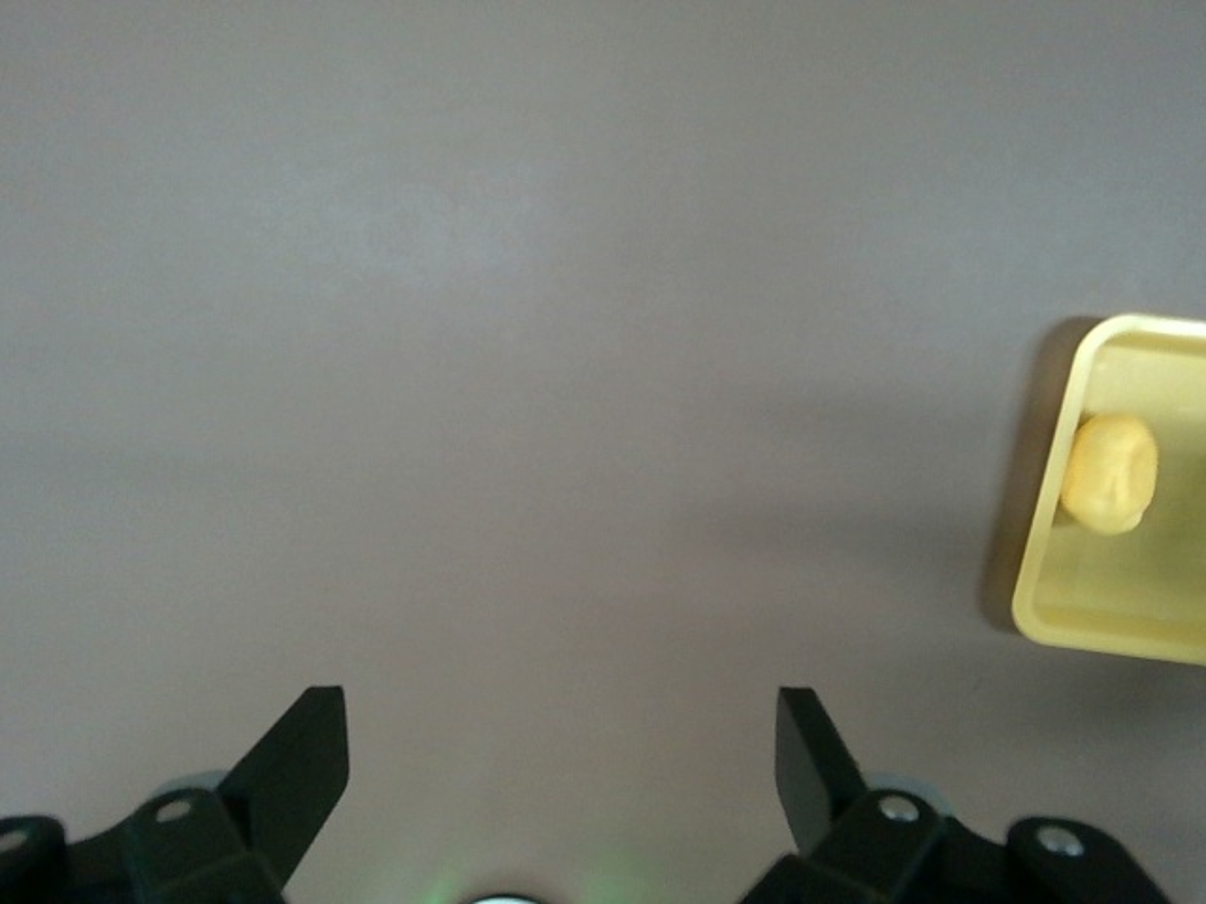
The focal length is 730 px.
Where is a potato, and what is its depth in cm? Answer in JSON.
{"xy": [1110, 473], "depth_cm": 53.4}
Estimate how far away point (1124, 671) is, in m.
0.60
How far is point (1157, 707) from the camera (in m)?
0.60
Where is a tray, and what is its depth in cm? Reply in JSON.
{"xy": [1048, 547], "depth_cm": 58.9}
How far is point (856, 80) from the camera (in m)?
0.53
